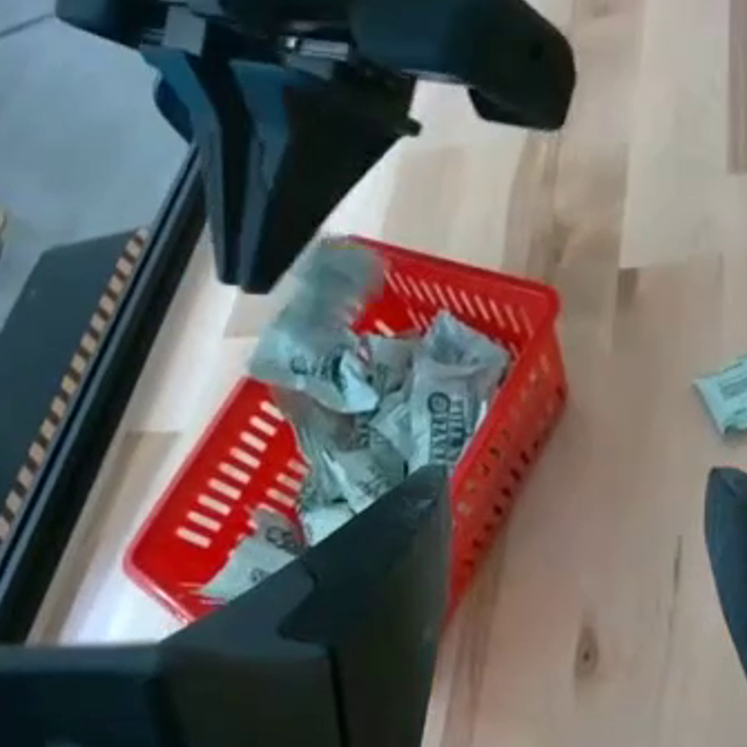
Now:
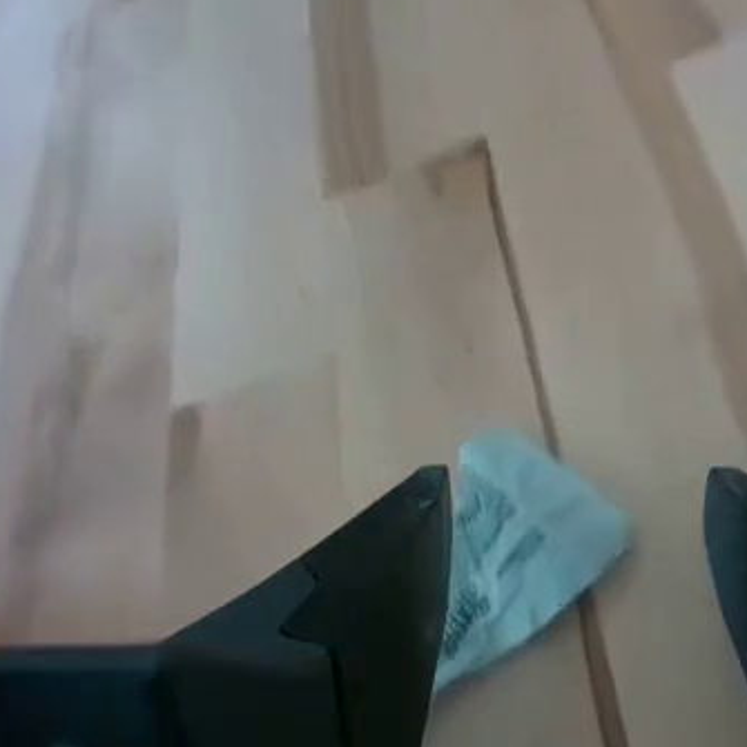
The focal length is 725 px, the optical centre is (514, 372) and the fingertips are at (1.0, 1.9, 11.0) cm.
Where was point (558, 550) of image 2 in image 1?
out of view
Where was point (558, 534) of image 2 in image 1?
out of view
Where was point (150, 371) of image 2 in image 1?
[606, 246]
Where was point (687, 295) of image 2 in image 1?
out of view
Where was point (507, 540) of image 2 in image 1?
out of view
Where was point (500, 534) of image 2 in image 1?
out of view
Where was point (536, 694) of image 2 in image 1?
out of view
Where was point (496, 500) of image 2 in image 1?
out of view
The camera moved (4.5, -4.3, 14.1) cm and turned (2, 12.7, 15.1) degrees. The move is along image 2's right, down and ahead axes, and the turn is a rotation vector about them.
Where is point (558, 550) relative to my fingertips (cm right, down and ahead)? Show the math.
Match in image 1: out of view, so can't triangulate
Depth by eye ~ 11.4 cm
Right of the camera = (x - centre x) * depth / focal length = (558 - 514) * 11.4 / 725 = 0.7 cm
Down from the camera = (y - centre y) * depth / focal length = (550 - 372) * 11.4 / 725 = 2.8 cm
Offset = (right, down, depth) - fingertips = (0.7, 2.8, 11.4) - (1.0, 1.9, 11.0) = (-0.3, 0.9, 0.4) cm
Is that point where the fingertips would close? yes
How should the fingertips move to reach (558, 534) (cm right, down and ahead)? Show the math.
Match in image 1: out of view, so can't triangulate
Depth by eye ~ 11.6 cm
Right of the camera = (x - centre x) * depth / focal length = (558 - 514) * 11.6 / 725 = 0.7 cm
Down from the camera = (y - centre y) * depth / focal length = (534 - 372) * 11.6 / 725 = 2.6 cm
Offset = (right, down, depth) - fingertips = (0.7, 2.6, 11.6) - (1.0, 1.9, 11.0) = (-0.3, 0.7, 0.6) cm
Is that point where the fingertips would close? yes
